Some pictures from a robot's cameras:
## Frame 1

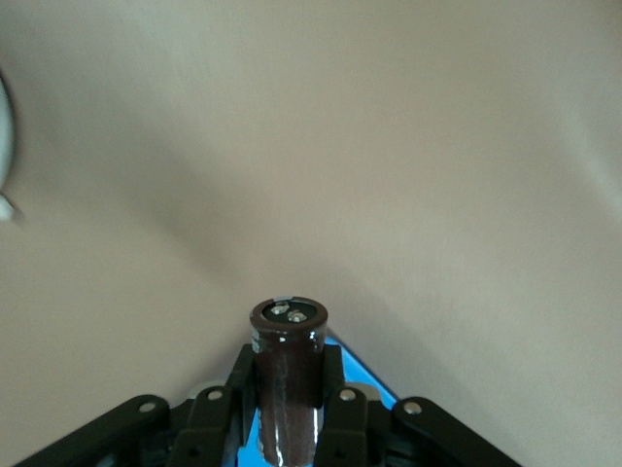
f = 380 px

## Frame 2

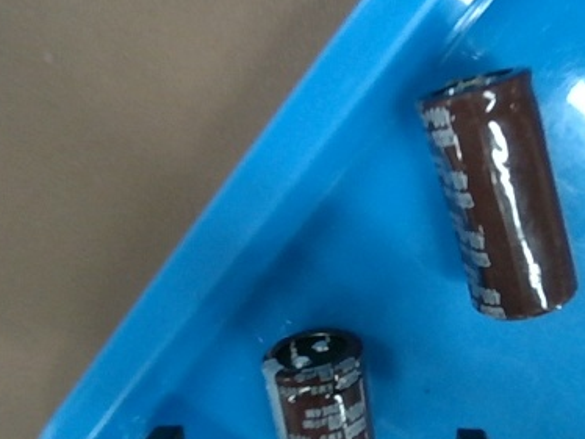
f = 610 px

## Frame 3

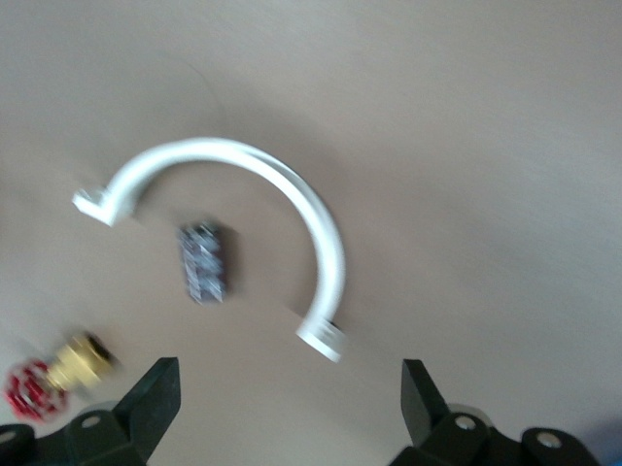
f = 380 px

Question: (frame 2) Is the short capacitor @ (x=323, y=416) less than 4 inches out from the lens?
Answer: nope

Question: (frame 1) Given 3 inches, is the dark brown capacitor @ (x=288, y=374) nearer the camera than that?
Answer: nope

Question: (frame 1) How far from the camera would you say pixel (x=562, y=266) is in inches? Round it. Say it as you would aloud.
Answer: twelve inches

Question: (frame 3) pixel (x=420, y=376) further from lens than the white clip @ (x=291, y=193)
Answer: nope

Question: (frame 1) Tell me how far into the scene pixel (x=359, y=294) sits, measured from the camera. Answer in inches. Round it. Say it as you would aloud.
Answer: eleven inches

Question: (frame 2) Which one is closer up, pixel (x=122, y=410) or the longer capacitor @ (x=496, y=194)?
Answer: the longer capacitor @ (x=496, y=194)

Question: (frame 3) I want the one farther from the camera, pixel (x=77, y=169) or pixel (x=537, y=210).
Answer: pixel (x=77, y=169)

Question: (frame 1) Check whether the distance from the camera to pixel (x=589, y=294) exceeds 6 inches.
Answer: yep

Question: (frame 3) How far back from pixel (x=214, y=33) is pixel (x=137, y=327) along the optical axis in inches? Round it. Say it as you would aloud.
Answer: four inches

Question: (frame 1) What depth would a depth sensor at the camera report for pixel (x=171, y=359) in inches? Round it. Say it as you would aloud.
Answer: twelve inches

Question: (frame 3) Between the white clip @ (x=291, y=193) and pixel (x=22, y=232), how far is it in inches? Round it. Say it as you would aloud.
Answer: nine inches

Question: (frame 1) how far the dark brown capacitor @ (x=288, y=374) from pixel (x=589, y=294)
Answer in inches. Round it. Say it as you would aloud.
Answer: eleven inches

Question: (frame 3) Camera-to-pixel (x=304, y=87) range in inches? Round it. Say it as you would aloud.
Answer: eight inches

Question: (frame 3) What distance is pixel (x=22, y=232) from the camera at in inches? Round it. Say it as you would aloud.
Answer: eleven inches

